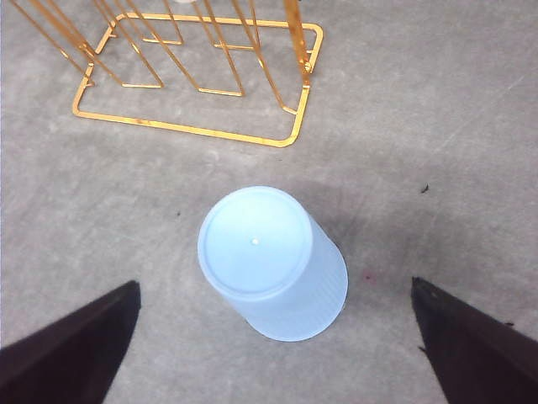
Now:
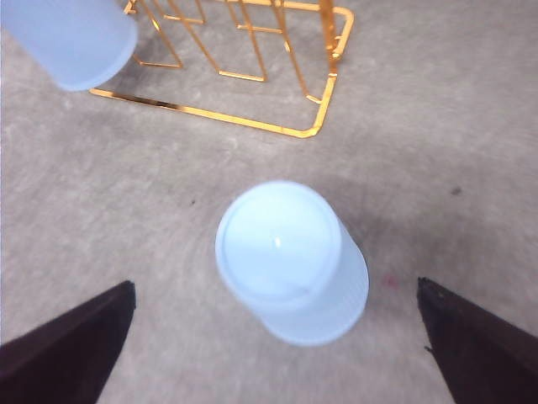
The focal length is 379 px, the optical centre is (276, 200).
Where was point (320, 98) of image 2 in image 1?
[296, 109]
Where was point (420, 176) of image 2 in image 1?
[391, 177]
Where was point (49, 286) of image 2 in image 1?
[41, 303]
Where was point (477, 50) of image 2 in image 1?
[437, 58]
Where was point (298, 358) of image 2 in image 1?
[285, 356]
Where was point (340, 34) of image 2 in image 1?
[312, 48]
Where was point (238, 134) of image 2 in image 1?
[219, 147]
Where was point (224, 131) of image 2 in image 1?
[206, 145]
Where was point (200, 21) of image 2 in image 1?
[178, 42]
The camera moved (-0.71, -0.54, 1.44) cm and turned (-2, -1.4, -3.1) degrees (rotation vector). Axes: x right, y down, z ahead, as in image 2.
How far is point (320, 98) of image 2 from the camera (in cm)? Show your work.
Same point in image 1: (296, 109)
Lens distortion: small
With the camera's turn undone = (296, 109) rotated by (2, 1.4, 3.1) degrees = (311, 96)
Shift in x = 311 - 320 = -9 px, too small to triangulate
Estimated depth ≈ 31.0 cm
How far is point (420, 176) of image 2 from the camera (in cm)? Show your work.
Same point in image 1: (391, 177)
Lens distortion: small
With the camera's turn undone = (391, 177) rotated by (2, 1.4, 3.1) degrees = (403, 170)
Shift in x = 403 - 420 = -17 px
Pixels from centre = 403 - 276 = 127 px
Depth = (focal length × move right - pixels from centre × move ahead) / shift = (379 × (-0.71) - 127 × 1.44) / (-17) = (-269.09 - 182.88) / (-17) = -451.97 / (-17) = 26.6 cm
